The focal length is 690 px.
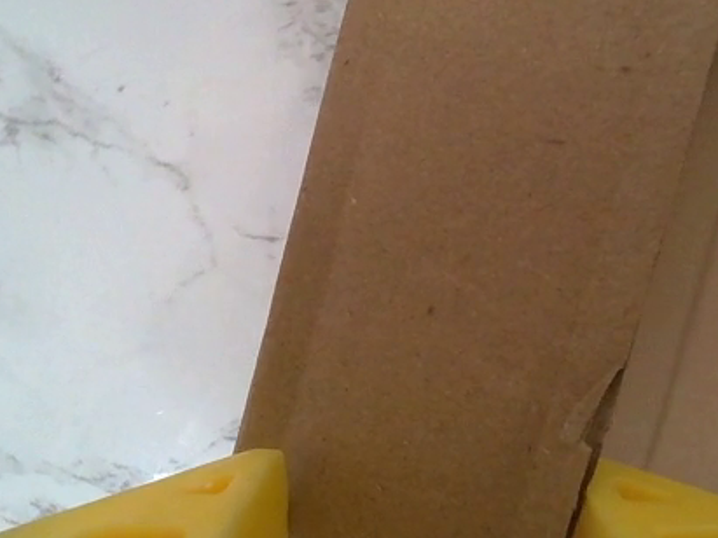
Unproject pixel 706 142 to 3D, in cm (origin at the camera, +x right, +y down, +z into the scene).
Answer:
(11.8, -4.3, 22.1)

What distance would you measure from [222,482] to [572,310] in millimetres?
46

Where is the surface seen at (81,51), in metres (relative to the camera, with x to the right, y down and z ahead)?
(-0.102, -0.080, 0.256)

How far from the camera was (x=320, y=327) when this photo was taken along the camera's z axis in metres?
0.098

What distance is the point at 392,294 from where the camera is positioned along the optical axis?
9.3 cm

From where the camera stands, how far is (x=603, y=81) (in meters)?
0.080

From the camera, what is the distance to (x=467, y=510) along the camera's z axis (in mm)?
87

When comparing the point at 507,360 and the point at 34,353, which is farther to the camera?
the point at 34,353

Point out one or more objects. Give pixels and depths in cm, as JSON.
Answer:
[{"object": "upright strip", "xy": [507, 200], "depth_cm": 8.5}]

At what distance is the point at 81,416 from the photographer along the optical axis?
27.0cm

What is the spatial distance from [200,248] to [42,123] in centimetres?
7.6

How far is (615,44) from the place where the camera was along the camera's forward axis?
79 mm

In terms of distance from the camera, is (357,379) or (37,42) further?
(37,42)

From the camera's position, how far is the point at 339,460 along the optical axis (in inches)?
3.78

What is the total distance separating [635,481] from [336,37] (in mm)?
196

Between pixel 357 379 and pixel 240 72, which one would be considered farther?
pixel 240 72

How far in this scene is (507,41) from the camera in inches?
3.38

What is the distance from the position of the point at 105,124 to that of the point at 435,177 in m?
0.200
